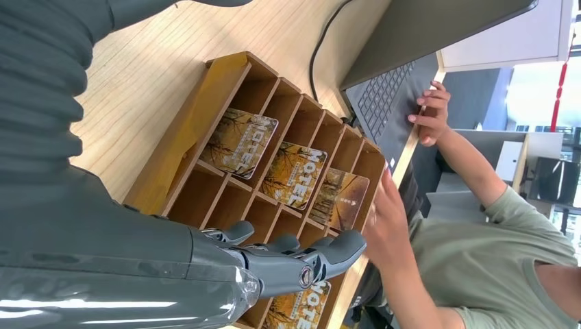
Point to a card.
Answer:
(240, 140)

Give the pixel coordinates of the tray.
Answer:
[205,103]

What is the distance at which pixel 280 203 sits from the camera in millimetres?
249

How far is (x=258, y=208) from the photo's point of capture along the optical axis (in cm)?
26.1

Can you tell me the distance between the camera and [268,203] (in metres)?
0.255
